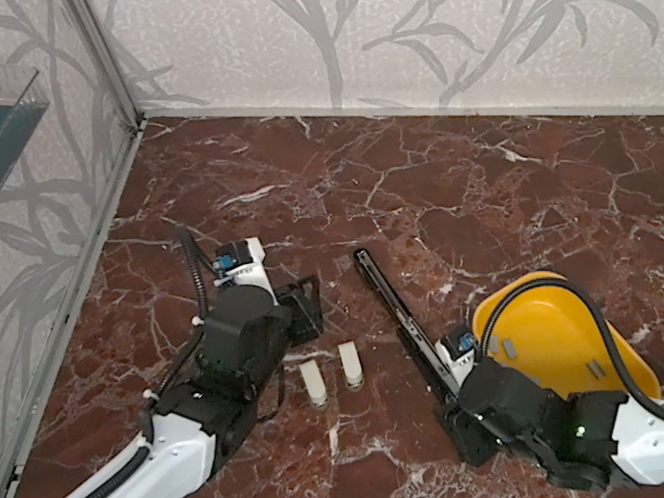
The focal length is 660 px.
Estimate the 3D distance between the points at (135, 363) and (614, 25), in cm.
92.8
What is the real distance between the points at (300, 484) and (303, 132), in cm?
61.2
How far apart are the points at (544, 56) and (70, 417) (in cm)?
92.9
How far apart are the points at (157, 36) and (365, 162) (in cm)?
41.9
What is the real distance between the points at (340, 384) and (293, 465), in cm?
11.6
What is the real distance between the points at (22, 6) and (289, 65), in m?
0.418
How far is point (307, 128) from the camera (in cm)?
122.5
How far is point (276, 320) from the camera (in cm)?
75.6
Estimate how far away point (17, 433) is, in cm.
91.6
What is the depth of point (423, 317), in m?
0.971
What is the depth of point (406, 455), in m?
0.852
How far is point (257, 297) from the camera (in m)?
0.676
